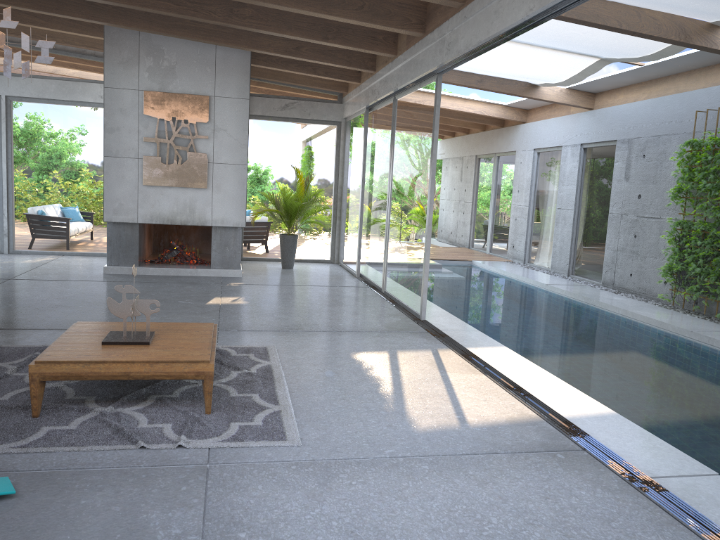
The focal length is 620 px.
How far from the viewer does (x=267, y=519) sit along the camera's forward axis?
8.91 feet

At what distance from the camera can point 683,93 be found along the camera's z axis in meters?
8.92

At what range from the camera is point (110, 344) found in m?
4.06

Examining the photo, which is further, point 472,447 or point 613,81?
point 613,81

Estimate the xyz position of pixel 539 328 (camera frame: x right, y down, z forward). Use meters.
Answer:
(2.11, 0.69, 7.32)

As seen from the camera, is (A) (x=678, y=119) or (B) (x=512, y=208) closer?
(A) (x=678, y=119)

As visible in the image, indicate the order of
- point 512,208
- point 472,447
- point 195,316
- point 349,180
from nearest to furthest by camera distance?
point 472,447
point 195,316
point 349,180
point 512,208

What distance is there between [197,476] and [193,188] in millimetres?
6816

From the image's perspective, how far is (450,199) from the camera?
1819 centimetres

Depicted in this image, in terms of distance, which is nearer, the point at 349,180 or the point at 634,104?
the point at 634,104

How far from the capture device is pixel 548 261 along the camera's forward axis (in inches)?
500

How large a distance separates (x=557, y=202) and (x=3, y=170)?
398 inches

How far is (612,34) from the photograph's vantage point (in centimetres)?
735

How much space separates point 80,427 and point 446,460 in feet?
6.83

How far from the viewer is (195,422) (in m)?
3.72

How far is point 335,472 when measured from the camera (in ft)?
10.5

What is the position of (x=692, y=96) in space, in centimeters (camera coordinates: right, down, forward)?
(466, -243, 873)

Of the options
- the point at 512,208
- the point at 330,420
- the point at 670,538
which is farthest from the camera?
the point at 512,208

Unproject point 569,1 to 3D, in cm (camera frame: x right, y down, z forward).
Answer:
(136, -174, 405)

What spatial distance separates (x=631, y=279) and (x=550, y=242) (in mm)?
2816

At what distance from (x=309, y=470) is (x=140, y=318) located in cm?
385

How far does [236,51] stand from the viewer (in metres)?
9.15

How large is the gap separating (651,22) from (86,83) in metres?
8.80
